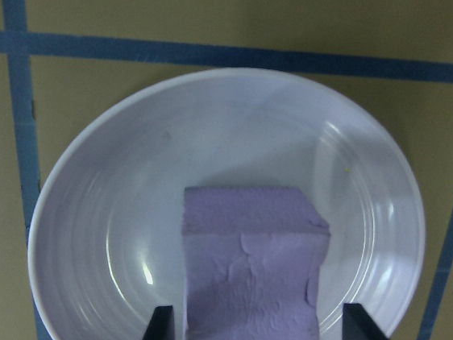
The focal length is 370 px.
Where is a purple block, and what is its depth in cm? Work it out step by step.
Position in the image: (255, 242)
Edge pixels: (186, 275), (318, 275)
Size in pixels = 318 - 186 = 132 px
Real size ≈ 5.2 cm
Depth = focal length · real size / size in pixels = 370 · 5.2 / 132 = 14.6 cm
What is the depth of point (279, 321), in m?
0.153
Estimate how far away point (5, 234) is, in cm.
19.8
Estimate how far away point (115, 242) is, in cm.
19.9
